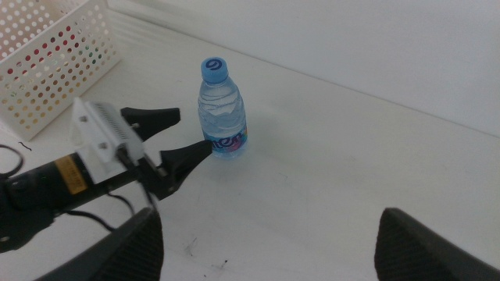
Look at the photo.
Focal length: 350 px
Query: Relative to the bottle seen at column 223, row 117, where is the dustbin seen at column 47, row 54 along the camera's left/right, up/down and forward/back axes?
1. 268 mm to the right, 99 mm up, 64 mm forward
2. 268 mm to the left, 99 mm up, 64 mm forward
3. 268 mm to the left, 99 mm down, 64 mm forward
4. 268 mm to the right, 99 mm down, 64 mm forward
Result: 2. 268 mm to the left, 99 mm up, 64 mm forward
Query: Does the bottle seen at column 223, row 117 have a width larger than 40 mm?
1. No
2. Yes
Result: 2. Yes
